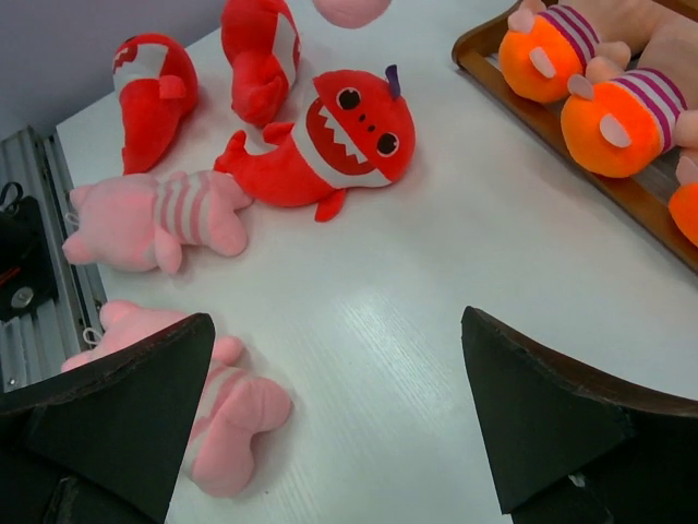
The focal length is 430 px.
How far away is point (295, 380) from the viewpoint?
386 millimetres

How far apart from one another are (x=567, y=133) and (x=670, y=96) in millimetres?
74

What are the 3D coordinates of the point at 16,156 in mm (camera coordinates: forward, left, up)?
(683, 536, 174)

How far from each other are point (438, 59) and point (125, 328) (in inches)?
19.07

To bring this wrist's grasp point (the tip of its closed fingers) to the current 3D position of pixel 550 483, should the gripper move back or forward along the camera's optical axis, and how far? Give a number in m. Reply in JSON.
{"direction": "back", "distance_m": 0.065}

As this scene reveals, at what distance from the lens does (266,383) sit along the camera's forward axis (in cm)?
35.2

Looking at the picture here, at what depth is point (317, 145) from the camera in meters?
0.43

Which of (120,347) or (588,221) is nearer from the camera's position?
(120,347)

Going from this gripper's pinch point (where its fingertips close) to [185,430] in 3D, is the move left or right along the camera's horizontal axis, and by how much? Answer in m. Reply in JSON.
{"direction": "left", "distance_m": 0.043}

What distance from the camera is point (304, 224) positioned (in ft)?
1.55

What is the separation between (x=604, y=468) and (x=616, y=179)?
388mm

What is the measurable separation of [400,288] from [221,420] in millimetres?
192

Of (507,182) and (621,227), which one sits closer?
(621,227)

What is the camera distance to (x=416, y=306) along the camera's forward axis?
393 mm

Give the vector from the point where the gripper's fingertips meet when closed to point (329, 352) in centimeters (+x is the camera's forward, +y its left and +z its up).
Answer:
(24.2, 1.4, -5.9)

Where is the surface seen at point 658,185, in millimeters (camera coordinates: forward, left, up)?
(376, -271, 71)

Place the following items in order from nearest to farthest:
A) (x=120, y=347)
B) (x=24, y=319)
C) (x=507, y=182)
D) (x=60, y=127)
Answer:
(x=120, y=347) < (x=507, y=182) < (x=24, y=319) < (x=60, y=127)

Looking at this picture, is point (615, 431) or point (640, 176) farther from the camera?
point (640, 176)

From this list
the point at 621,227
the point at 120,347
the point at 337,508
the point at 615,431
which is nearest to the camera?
the point at 615,431

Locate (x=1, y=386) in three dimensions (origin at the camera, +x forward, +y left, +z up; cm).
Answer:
(45.7, 37.5, -13.1)

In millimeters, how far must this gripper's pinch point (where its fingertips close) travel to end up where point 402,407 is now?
230

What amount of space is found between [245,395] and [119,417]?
0.25m

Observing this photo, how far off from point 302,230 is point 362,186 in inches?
3.17

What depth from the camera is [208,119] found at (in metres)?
0.61

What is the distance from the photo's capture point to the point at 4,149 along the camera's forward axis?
702 mm

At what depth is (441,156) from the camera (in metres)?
0.47

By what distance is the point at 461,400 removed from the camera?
0.34 metres
